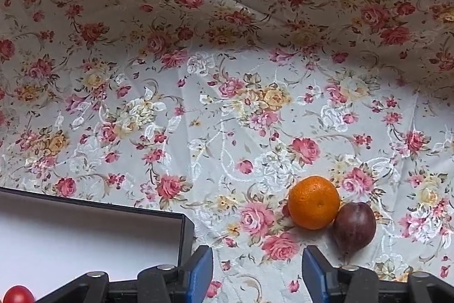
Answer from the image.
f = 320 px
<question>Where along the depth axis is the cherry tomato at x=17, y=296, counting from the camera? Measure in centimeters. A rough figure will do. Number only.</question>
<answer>20</answer>
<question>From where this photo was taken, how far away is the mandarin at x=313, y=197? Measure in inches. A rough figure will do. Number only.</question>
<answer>9</answer>
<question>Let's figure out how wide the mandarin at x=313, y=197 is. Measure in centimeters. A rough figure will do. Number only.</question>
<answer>4</answer>
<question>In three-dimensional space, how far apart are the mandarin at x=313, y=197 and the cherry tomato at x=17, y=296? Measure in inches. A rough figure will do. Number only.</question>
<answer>10</answer>
